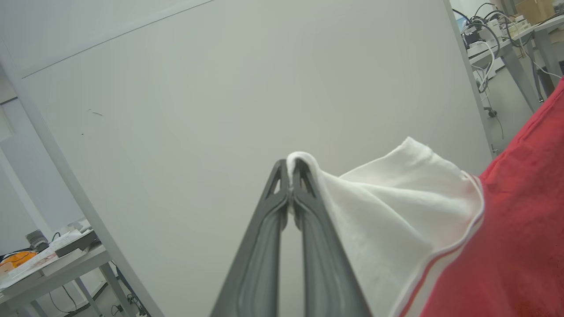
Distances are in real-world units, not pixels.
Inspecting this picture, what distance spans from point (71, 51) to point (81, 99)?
2.71 inches

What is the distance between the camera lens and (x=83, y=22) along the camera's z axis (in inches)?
11.53

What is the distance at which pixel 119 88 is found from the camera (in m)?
0.317

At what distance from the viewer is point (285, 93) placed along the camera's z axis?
0.445 m

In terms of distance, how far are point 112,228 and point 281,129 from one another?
34.4 centimetres

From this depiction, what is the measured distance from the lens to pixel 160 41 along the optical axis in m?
0.324

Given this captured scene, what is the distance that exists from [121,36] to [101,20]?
1.31 inches

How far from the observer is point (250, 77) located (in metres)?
0.378

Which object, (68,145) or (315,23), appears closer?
(68,145)

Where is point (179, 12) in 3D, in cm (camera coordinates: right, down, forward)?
(-16.2, -22.2, 33.5)

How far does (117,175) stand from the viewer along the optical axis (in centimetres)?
33.3

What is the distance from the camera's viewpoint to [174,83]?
0.336 meters

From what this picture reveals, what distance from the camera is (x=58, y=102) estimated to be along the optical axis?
29.7 centimetres

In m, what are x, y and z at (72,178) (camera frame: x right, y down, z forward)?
(-0.321, 0.041, 0.315)

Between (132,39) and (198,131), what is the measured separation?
0.542ft

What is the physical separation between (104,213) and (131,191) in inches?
2.21

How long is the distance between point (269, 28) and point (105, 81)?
11.87 inches

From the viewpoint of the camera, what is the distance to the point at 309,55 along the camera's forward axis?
45.7 centimetres

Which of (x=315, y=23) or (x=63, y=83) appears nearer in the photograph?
(x=63, y=83)

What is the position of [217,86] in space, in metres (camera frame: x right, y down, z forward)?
(-0.107, -0.107, 0.354)

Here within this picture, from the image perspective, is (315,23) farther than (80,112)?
Yes
